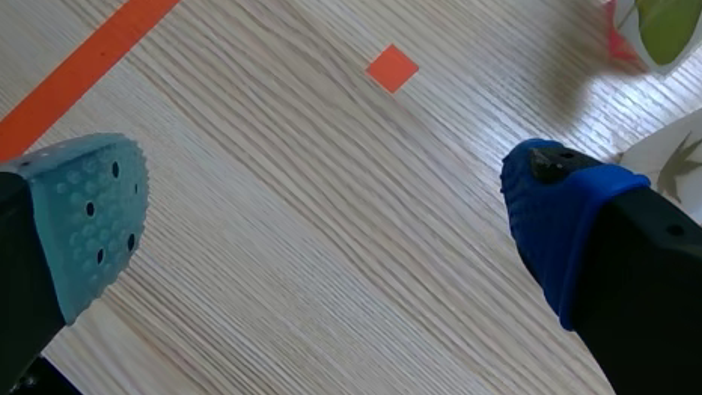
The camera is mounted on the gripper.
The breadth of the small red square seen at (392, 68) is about 1.9 centimetres.
